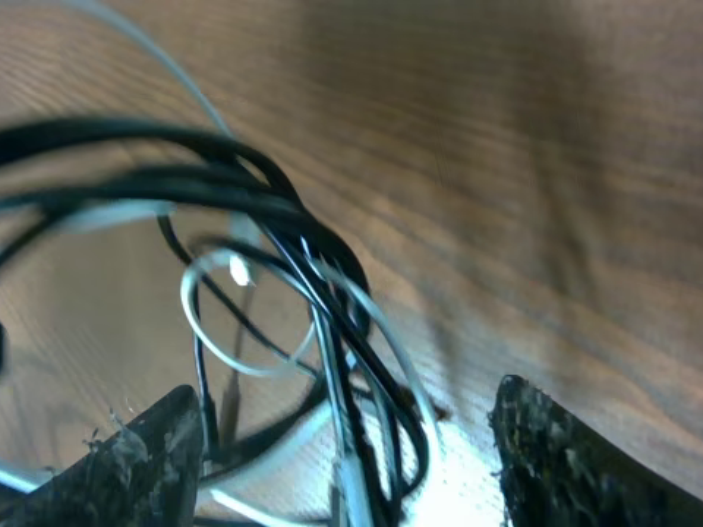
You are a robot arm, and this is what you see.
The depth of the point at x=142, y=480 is 6.4 centimeters.
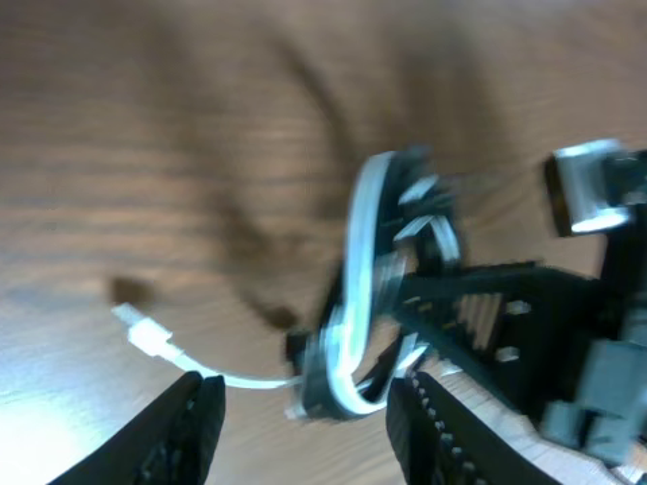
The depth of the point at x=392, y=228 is 18.5 centimeters.
